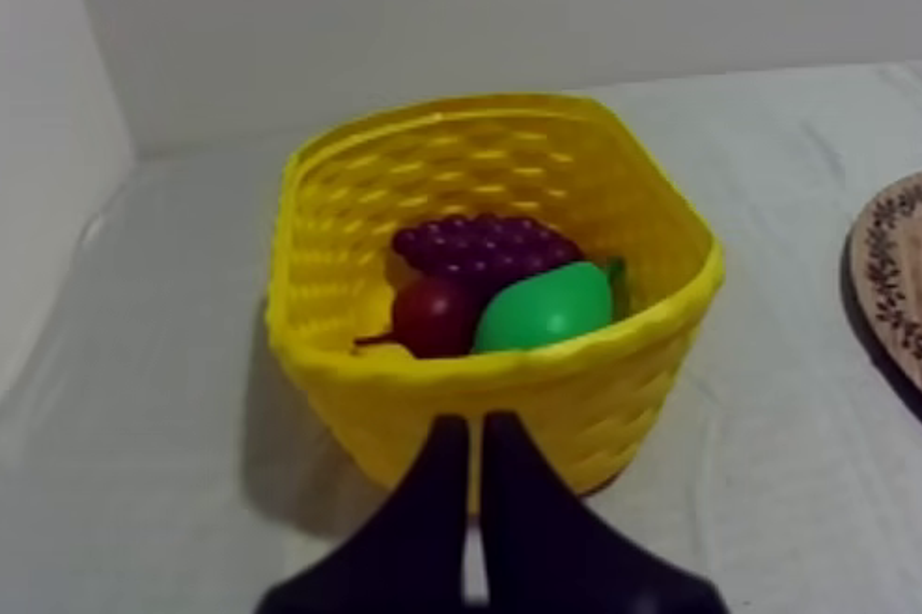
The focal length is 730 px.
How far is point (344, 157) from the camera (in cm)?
42.4
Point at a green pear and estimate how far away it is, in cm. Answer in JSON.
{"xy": [545, 308], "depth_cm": 35.0}
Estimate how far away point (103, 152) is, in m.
0.682
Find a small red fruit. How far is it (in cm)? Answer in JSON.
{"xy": [435, 314], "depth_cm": 37.9}
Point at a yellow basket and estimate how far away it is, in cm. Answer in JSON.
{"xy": [320, 211], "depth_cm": 41.7}
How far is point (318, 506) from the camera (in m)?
0.342
